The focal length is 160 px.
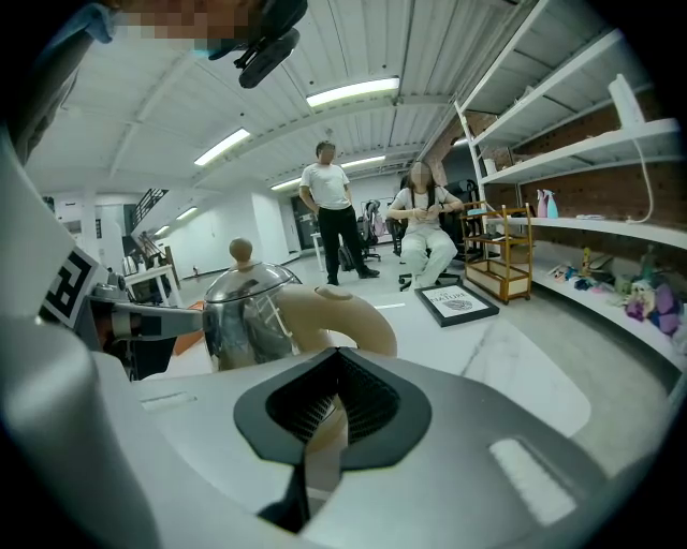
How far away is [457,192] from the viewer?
5.988ft

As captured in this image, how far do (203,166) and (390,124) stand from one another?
400.2 centimetres

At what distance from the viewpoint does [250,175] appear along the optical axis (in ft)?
12.001

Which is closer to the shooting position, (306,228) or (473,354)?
(473,354)

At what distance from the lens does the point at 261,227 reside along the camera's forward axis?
4187 millimetres

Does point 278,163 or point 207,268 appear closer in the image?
point 278,163

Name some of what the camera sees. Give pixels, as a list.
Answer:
- handle (345, 312)

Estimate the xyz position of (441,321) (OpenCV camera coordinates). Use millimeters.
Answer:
(206, 101, 298)

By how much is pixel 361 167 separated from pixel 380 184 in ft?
2.787

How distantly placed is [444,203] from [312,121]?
2486mm

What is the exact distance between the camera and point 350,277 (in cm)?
234.5

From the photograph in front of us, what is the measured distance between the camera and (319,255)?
9.681ft

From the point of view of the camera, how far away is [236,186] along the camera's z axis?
379.2 centimetres

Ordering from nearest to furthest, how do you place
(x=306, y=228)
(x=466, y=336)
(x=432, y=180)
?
(x=466, y=336) < (x=432, y=180) < (x=306, y=228)

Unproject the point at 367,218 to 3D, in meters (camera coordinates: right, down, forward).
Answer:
(0.480, -0.989, 2.880)

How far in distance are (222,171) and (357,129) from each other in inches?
124.04

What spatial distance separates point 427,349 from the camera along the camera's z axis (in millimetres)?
252

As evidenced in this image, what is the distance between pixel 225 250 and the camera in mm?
4392
